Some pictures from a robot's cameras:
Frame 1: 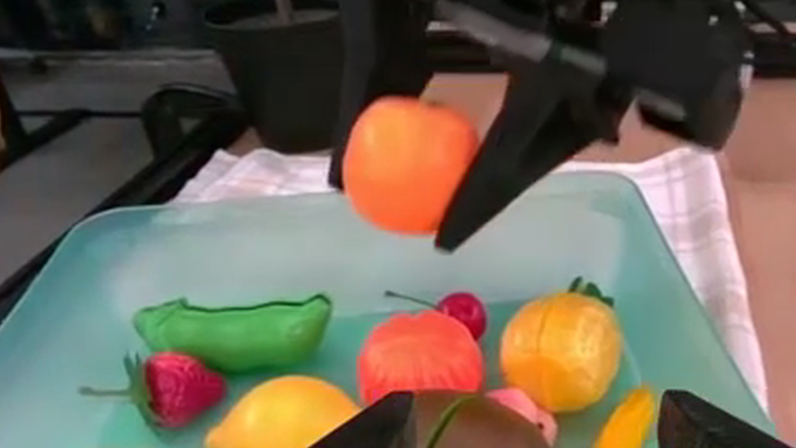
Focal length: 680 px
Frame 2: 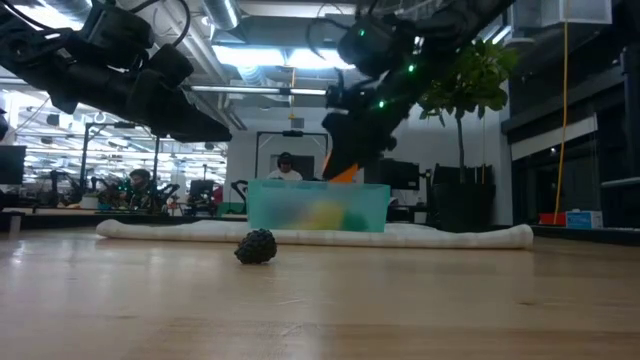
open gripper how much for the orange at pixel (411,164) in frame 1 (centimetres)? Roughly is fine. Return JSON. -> {"estimate_cm": 4}
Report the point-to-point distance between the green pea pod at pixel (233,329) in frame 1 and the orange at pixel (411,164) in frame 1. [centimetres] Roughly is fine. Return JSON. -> {"estimate_cm": 12}
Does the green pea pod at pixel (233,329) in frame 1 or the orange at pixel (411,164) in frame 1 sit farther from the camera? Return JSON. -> {"estimate": "green pea pod"}
